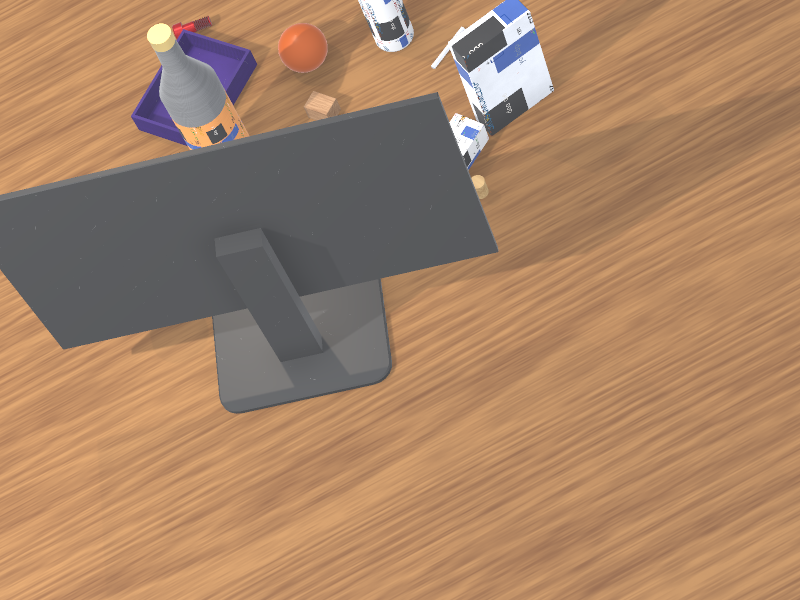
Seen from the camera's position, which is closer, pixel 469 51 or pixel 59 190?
pixel 59 190

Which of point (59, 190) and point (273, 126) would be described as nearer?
point (59, 190)

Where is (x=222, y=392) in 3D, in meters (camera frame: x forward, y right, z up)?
(2.805, -0.220, -0.115)

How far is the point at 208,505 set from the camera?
274.6 cm

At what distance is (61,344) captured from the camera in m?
2.757

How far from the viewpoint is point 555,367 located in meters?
2.727

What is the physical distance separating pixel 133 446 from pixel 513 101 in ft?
2.123

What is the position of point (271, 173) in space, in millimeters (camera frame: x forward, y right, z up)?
(2490, -141, 139)

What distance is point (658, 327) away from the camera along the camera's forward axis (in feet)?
8.926

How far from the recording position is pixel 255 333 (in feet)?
9.298

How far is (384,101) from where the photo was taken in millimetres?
2968

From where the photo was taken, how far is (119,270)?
2.626m

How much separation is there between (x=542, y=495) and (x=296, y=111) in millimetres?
662

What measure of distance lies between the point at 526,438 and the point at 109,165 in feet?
2.359

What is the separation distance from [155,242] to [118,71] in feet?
1.891

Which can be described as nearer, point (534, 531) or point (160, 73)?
point (534, 531)

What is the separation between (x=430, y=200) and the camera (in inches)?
101.43
